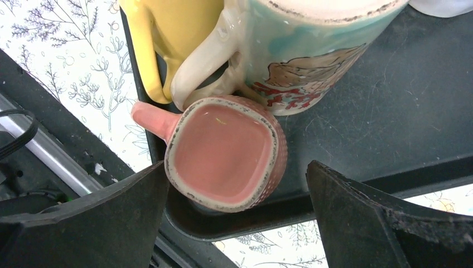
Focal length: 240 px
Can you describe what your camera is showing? I see a few mugs in different colours gathered in a dark tray on a floral-patterned surface, with my gripper fingers reaching in from below.
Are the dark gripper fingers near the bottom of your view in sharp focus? No, they look soft and blurry.
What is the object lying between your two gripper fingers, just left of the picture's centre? A small pink mug
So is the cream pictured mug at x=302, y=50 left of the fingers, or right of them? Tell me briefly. Pretty sure it's right.
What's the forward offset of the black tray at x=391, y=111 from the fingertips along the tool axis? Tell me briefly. Around 2.7 inches forward.
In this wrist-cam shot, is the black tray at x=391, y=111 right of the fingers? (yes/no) Yes.
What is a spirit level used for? It is used to check whether a surface is perfectly horizontal or vertical.
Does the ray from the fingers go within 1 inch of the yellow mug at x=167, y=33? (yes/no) No.
